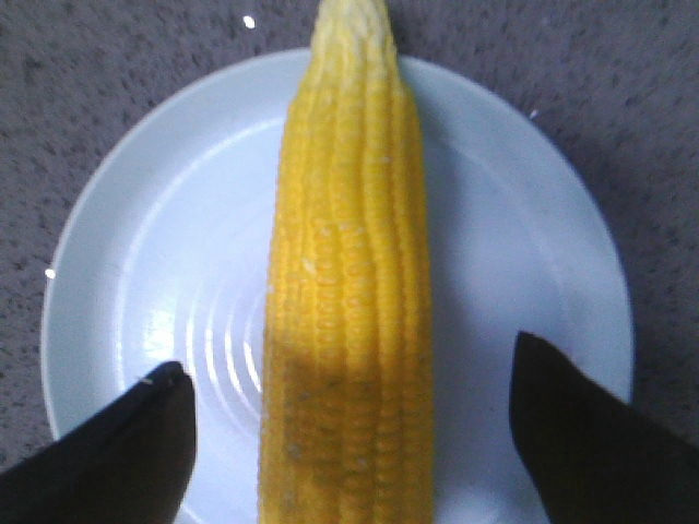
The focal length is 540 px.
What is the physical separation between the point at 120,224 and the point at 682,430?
0.643 ft

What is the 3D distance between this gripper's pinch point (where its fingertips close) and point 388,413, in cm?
2.3

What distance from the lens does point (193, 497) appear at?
183 millimetres

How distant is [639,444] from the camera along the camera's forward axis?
77 mm

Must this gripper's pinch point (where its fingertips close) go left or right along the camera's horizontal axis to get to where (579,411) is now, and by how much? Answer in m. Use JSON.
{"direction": "right", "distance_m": 0.035}

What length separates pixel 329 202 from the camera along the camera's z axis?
0.142m

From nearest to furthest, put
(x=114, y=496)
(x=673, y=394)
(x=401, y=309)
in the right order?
(x=114, y=496)
(x=401, y=309)
(x=673, y=394)

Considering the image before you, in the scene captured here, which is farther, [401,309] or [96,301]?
[96,301]

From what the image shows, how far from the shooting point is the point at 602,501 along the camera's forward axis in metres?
0.082

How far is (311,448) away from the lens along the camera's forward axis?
0.135 meters

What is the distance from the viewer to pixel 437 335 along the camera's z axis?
0.181 metres

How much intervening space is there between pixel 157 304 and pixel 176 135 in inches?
2.29

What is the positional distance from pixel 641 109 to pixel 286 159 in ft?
0.395

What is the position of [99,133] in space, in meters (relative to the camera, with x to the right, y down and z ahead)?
(-0.090, -0.042, 0.197)

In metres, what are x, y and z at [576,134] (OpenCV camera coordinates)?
(0.077, -0.038, 0.182)

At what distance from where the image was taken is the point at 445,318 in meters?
0.181

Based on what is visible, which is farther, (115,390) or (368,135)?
(115,390)

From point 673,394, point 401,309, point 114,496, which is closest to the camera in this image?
point 114,496

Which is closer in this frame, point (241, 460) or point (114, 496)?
point (114, 496)

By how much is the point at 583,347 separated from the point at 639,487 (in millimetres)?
101

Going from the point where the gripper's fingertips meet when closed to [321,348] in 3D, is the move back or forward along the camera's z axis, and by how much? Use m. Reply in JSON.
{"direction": "forward", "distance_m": 0.020}

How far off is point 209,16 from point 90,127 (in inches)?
2.32

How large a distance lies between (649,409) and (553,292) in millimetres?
51

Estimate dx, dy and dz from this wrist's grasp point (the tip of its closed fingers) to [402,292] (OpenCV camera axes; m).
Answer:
(0.012, -0.021, 0.025)

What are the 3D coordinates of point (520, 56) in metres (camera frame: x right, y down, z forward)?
(0.059, -0.066, 0.184)

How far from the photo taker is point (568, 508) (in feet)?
0.309

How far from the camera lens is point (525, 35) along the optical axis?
184 millimetres
